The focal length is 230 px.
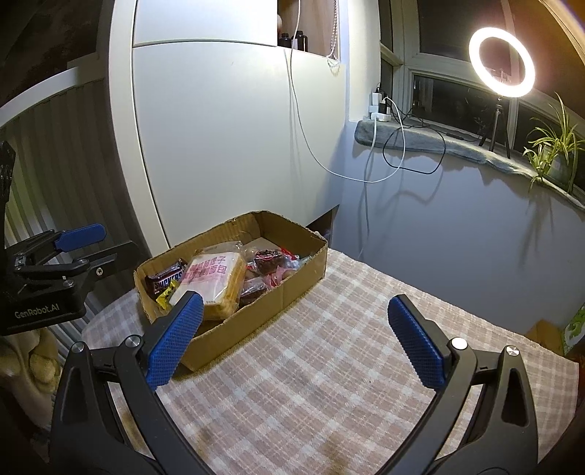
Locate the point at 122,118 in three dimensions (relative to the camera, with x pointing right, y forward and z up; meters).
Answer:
(-0.247, 0.223, 0.162)

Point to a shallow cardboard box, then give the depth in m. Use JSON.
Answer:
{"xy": [292, 292], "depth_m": 0.293}

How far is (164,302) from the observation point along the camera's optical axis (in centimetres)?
27.8

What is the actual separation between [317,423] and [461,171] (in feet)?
2.223

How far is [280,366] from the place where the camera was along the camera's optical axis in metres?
0.228

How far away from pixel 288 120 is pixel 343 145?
0.295 m

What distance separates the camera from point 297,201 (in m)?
0.643

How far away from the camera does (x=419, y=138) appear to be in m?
0.549

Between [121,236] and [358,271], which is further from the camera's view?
[121,236]

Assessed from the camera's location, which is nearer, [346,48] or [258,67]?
[258,67]

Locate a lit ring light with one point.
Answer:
[500,61]

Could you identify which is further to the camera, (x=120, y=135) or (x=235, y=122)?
(x=235, y=122)

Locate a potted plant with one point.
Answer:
(555, 153)

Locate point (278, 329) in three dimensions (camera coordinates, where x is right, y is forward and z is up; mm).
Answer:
(-21, 275, -128)

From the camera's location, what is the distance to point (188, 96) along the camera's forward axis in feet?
0.972

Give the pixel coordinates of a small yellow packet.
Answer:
(165, 297)

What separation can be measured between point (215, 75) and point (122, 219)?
346 millimetres

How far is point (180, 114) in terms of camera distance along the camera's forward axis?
0.986 ft

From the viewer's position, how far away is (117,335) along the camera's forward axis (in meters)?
0.232

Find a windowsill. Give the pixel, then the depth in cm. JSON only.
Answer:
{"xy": [438, 143], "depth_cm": 51.2}

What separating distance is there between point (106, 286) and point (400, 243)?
0.905 meters

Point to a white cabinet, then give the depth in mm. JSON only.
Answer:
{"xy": [237, 145], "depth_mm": 418}

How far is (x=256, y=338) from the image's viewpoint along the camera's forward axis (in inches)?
10.30
